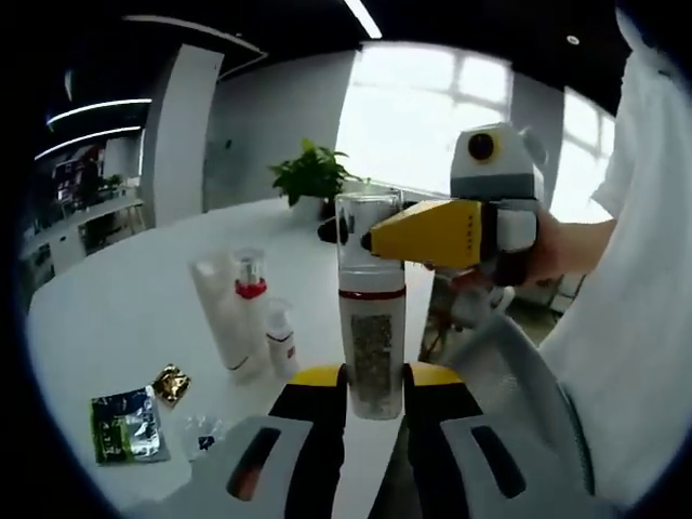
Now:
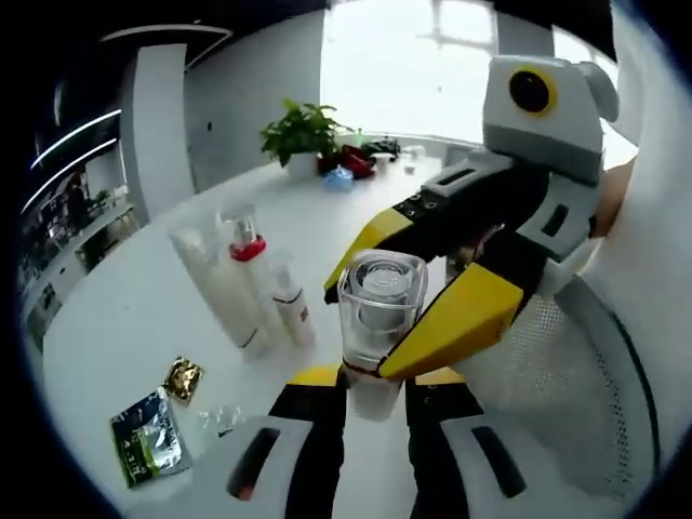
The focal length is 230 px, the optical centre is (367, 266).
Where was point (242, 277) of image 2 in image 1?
[242, 311]
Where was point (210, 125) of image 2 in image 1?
[229, 143]
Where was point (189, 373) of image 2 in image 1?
[178, 381]
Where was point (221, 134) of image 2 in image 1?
[237, 154]
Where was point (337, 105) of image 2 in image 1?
[351, 150]
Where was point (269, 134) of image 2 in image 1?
[283, 171]
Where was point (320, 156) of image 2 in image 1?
[326, 201]
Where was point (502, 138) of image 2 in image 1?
moved
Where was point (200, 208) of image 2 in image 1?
[207, 227]
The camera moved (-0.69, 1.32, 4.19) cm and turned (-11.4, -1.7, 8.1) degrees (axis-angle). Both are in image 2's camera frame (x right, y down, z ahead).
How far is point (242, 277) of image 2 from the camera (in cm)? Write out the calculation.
In image 1: (242, 311)
Lens distortion: too large to triangulate
Depth ≈ 21.5 cm
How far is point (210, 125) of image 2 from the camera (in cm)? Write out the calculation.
In image 1: (229, 143)
Lens distortion: too large to triangulate
Depth ≈ 201.6 cm
